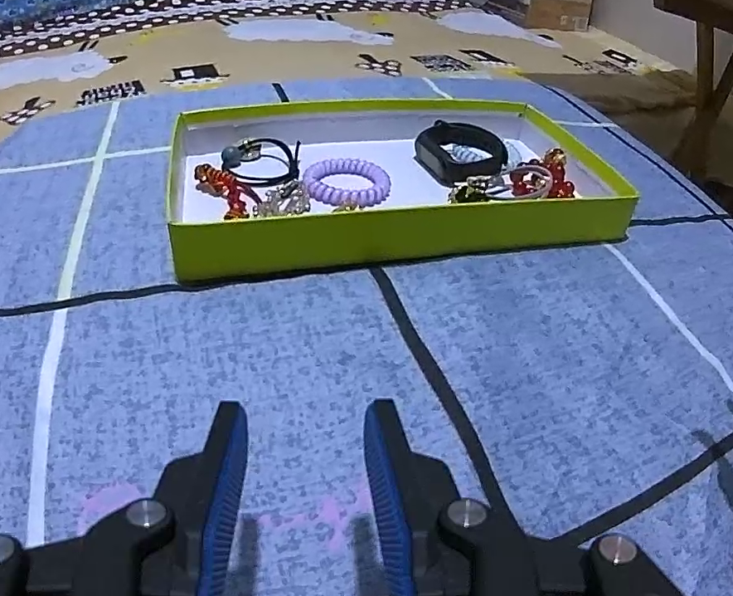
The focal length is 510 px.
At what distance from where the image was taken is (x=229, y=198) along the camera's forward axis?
285mm

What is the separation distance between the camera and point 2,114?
560 mm

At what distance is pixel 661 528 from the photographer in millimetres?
155

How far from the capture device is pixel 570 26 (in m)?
1.27

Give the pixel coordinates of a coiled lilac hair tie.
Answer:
(348, 182)

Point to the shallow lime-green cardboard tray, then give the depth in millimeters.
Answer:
[393, 236], 250 millimeters

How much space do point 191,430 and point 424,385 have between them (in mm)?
92

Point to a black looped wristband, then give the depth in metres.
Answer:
(460, 146), 0.356 metres

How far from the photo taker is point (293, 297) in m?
0.23

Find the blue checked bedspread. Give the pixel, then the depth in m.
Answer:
[226, 378], 0.196 m

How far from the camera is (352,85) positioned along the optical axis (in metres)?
0.47

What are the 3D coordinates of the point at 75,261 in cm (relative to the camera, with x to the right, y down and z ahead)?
(-15.3, -1.9, 23.8)

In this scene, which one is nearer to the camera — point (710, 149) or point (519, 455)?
point (519, 455)

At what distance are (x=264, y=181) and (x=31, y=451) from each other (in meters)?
0.21

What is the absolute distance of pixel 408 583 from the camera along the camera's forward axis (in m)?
0.07

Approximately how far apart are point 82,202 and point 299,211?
14.2 cm

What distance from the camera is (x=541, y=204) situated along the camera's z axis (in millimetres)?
264

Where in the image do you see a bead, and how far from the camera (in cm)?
[231, 157], 32.1 cm

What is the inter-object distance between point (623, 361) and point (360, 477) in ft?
0.46

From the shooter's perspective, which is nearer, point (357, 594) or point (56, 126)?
point (357, 594)

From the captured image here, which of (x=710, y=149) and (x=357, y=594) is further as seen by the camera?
(x=710, y=149)

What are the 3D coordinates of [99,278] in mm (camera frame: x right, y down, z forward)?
(-133, -9, 231)
